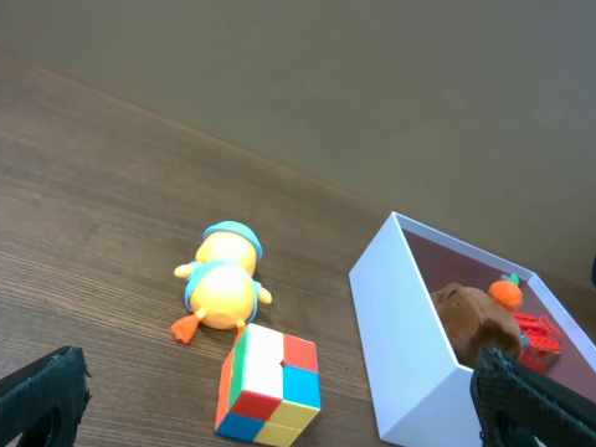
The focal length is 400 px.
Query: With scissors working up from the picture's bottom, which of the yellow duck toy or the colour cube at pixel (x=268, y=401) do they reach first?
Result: the colour cube
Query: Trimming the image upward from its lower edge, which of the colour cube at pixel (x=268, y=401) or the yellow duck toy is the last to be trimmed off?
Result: the yellow duck toy
